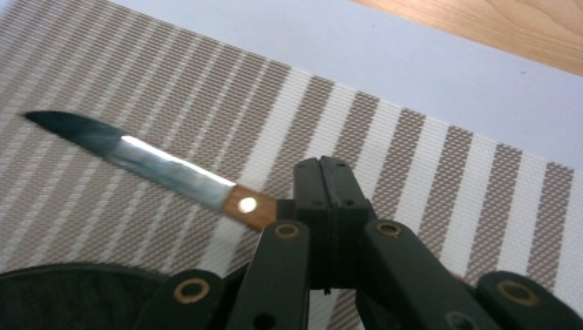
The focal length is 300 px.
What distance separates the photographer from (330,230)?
3.07 inches

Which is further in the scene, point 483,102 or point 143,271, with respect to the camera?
point 483,102

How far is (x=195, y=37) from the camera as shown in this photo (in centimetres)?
15.0

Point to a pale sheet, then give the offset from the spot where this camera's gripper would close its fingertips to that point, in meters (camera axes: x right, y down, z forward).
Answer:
(413, 47), offset (0.052, -0.065, 0.037)

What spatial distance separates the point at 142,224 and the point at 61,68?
9.1 centimetres

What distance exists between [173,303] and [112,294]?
0.209 ft

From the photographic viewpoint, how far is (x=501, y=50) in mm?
153

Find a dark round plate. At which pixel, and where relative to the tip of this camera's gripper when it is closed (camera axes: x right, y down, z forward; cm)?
[76, 294], offset (-8.1, 3.7, -1.3)

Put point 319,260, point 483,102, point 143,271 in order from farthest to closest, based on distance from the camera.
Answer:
point 483,102, point 143,271, point 319,260

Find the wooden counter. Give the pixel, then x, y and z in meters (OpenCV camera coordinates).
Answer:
(508,26), at (0.116, -0.074, 0.159)

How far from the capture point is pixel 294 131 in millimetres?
137

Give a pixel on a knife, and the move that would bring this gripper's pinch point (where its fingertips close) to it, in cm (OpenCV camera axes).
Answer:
(171,171), offset (-6.2, -0.4, 1.9)

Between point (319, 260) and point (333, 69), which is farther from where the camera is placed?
point (333, 69)

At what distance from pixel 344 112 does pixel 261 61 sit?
0.05 m

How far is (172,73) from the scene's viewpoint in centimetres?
14.5

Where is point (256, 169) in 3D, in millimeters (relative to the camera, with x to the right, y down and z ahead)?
(-15, 2, 132)

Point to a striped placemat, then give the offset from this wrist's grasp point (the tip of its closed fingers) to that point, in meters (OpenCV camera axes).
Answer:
[425,158], offset (0.051, -0.009, 0.021)

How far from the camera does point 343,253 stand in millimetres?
79

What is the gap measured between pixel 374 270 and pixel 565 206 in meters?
0.12

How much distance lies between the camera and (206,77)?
0.14 metres

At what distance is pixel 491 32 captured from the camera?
157mm

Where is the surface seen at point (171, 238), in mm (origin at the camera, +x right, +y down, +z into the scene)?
(-50, 31, 124)
